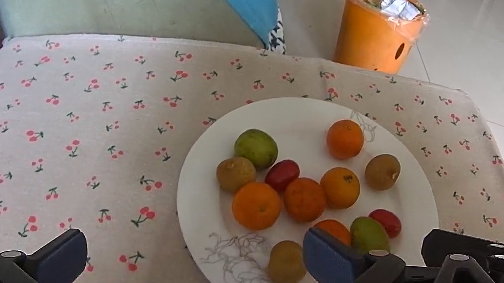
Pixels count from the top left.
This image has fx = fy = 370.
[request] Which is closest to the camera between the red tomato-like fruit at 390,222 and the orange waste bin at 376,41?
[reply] red tomato-like fruit
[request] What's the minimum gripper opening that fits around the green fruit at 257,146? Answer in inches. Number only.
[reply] 1.3
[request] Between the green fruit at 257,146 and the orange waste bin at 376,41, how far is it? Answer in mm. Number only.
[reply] 590
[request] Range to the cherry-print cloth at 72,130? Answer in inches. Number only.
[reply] 12.4
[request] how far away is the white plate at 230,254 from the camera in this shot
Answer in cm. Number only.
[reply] 23.7
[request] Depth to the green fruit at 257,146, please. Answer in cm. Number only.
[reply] 27.3
